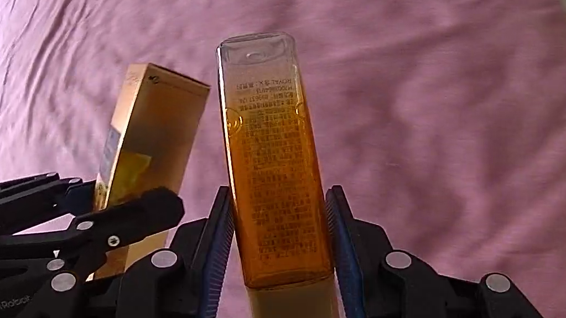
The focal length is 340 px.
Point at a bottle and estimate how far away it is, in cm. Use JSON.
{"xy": [281, 229], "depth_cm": 10.6}
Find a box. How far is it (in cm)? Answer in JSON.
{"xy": [159, 107], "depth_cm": 14.9}
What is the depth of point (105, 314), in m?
0.063
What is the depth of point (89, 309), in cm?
6.2
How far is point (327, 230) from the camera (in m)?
0.107
